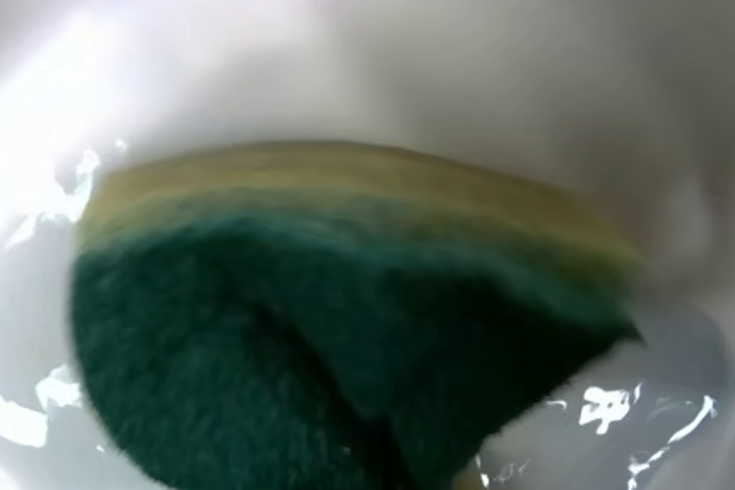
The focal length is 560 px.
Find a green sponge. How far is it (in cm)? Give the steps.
Position in the image: (344, 296)
Edges: (84, 219), (528, 407)
Size in the image = sqrt((528 - 84)^2 + (407 - 219)^2) = 482 px
Real size: about 8.9 cm
Depth = focal length * real size / size in the image = 560 * 8.9 / 482 = 10.3 cm
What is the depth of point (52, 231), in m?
0.090
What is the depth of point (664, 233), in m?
0.105
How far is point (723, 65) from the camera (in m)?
0.096
